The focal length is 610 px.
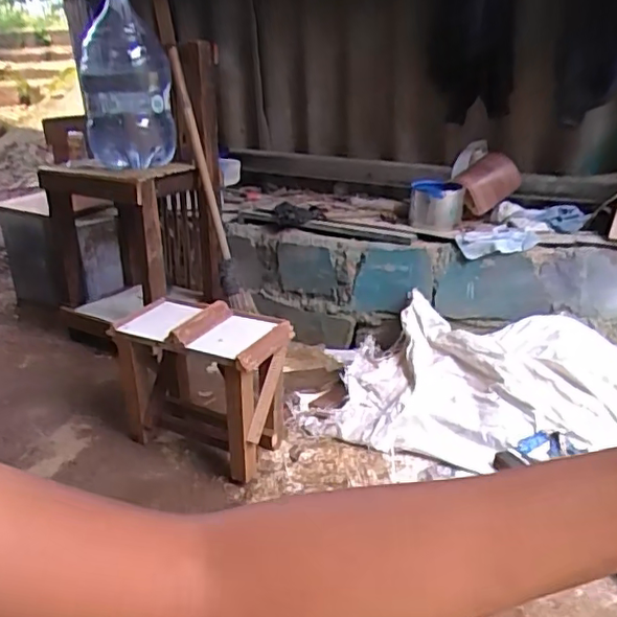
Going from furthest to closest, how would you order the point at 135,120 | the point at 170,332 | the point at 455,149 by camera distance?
the point at 455,149, the point at 135,120, the point at 170,332

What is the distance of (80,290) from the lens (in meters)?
2.04

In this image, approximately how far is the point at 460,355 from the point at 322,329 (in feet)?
1.58

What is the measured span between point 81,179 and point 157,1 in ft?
2.43

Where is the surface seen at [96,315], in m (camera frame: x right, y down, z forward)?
(-0.656, 0.021, 1.880)

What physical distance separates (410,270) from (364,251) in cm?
14.4

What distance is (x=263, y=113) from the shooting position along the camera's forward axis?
211.5 centimetres

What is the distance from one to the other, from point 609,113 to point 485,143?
33.8 cm

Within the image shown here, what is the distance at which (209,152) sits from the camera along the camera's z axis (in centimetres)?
179.5

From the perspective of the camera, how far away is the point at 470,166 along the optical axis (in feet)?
6.30

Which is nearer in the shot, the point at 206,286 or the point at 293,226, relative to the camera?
the point at 293,226

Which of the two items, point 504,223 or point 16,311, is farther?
point 16,311

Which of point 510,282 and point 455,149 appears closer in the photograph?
point 510,282

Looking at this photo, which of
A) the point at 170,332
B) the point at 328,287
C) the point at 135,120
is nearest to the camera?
the point at 170,332

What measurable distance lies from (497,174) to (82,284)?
4.447 ft

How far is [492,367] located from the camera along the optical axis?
145.9cm

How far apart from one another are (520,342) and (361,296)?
45.3cm

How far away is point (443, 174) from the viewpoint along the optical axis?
1.93 m

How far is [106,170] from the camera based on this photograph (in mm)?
1696

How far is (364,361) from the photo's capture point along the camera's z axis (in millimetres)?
1622

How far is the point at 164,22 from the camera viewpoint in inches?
84.23

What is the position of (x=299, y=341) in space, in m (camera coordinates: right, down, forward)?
(-0.029, 0.104, 1.929)

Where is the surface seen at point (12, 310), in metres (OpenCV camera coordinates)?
(-1.085, 0.005, 2.212)
